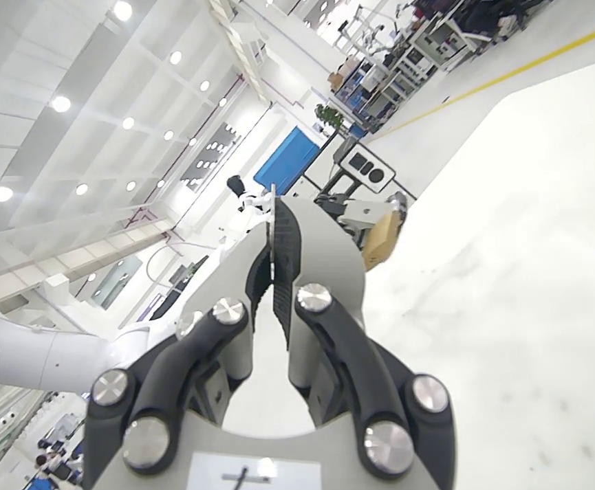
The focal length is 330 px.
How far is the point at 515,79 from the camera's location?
2.75m

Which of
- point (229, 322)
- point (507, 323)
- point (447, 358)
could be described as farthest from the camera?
point (447, 358)

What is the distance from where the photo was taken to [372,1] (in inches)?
223.15

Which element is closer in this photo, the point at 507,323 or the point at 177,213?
the point at 507,323

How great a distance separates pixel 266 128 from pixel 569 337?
6.73 metres

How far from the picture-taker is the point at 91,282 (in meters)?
5.66

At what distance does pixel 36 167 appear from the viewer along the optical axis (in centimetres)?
362.4

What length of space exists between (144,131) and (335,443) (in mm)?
5852

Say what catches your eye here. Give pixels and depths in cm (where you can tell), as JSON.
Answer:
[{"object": "padlock", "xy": [384, 237], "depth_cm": 25.0}, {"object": "key", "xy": [272, 231]}]

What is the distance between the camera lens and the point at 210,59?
5.27 metres

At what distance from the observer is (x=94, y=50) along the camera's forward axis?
10.749ft

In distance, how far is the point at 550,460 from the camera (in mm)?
199

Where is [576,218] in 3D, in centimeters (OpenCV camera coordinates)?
(24.4, -2.3, 30.0)

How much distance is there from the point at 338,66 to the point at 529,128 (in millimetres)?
5332

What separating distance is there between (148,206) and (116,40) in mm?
3425

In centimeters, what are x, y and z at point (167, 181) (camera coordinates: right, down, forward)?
(-257.8, -132.6, 633.1)

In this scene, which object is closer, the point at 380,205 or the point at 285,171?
the point at 380,205

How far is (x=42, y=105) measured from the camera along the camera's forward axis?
3088 mm
